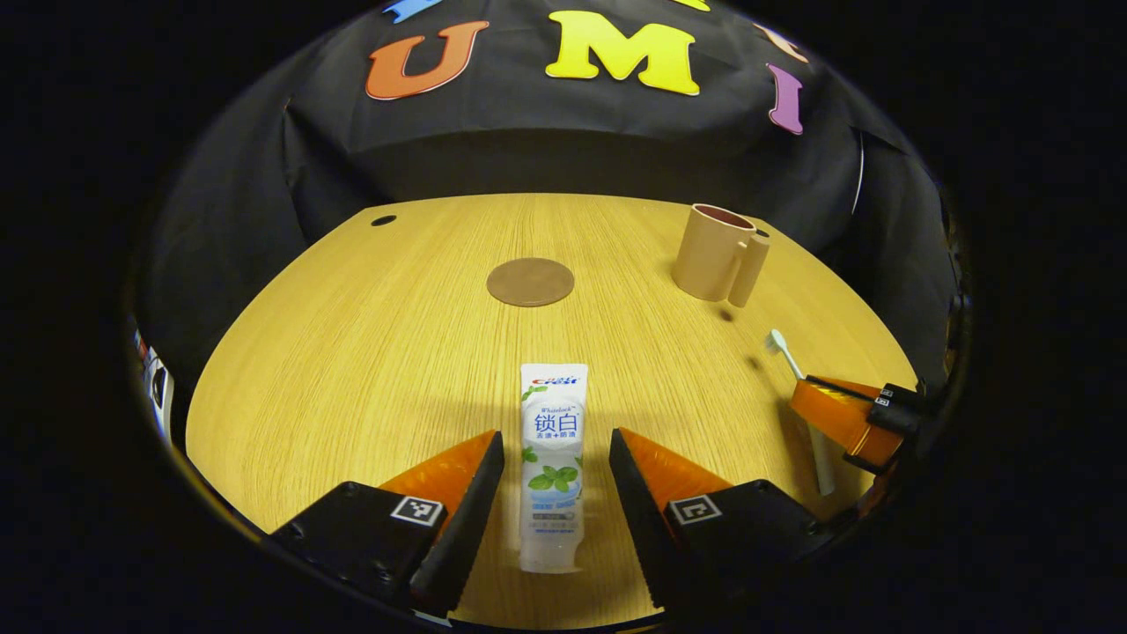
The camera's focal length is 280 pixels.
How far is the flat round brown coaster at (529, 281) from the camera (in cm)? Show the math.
Real size ~ 9.7 cm
Edges: (486, 282), (574, 282)
Size in pixels = 574 - 486 = 88 px
Distance = focal length * real size / size in pixels = 280 * 9.7 / 88 = 30.9 cm
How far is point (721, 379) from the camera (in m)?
0.21
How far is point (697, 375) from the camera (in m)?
0.21
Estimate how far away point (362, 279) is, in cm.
30.4
